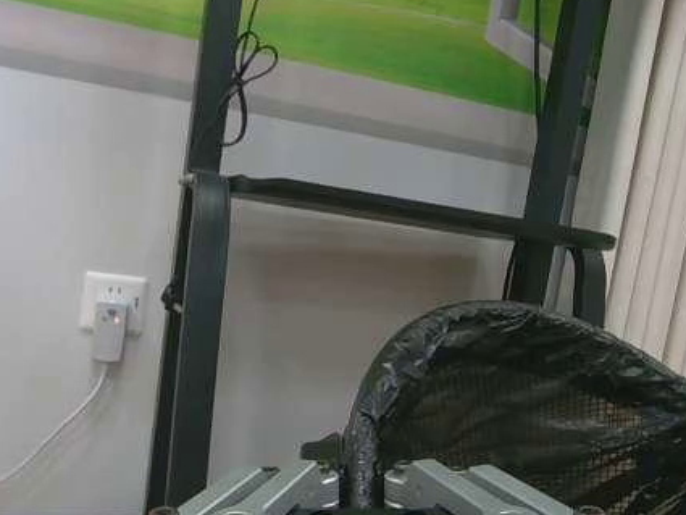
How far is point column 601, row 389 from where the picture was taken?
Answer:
It's 288 mm away.
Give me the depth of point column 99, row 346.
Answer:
About 861 mm from the camera.
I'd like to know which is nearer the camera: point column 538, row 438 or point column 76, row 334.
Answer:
Point column 538, row 438, I think.
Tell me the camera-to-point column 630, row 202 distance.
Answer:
I'd say 983 mm.
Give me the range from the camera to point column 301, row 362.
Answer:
Roughly 989 mm.
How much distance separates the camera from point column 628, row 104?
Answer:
973 mm, roughly.
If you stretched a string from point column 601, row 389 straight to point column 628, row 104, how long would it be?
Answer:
About 805 mm.
